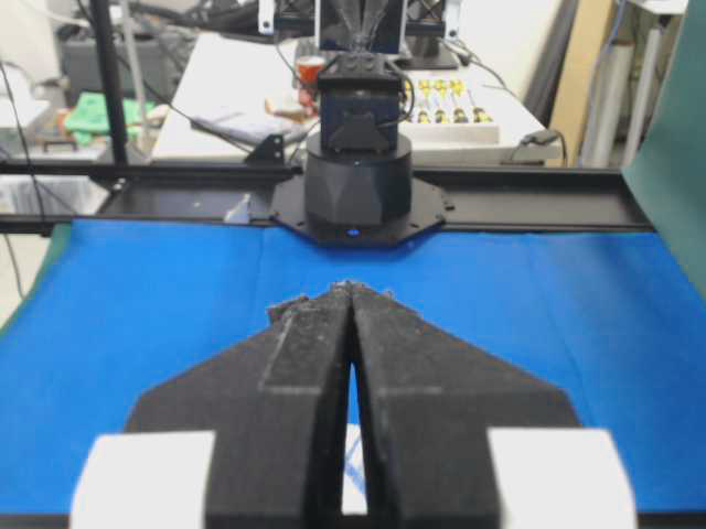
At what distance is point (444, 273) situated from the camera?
2.376 ft

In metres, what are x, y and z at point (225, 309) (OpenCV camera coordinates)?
(-0.113, 0.031, 0.658)

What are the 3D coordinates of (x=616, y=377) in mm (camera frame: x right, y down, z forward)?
(225, 86, 602)

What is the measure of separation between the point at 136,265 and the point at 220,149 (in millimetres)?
416

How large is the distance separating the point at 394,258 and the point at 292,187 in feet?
0.581

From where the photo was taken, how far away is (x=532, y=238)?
0.798m

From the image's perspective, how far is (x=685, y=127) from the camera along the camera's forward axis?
75.0 centimetres

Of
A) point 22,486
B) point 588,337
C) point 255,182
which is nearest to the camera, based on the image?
point 22,486

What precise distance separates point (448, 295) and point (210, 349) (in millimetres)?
234

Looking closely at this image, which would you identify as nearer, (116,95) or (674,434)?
(674,434)

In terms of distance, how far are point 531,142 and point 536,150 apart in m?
0.016

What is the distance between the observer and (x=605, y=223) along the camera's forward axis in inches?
32.84

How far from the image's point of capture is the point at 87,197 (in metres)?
0.895

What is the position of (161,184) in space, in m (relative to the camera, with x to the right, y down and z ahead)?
(-0.238, -0.115, 0.912)

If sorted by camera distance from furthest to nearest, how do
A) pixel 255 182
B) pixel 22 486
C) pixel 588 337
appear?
pixel 255 182, pixel 588 337, pixel 22 486

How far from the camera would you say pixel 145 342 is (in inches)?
24.07

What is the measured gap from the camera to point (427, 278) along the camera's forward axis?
71.6cm

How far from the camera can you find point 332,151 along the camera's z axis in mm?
742

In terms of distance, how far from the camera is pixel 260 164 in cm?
95.2

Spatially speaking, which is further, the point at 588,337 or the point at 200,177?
the point at 200,177

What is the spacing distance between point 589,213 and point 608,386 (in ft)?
1.052

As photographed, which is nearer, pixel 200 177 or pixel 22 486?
pixel 22 486

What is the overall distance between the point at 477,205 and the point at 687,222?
0.767 ft
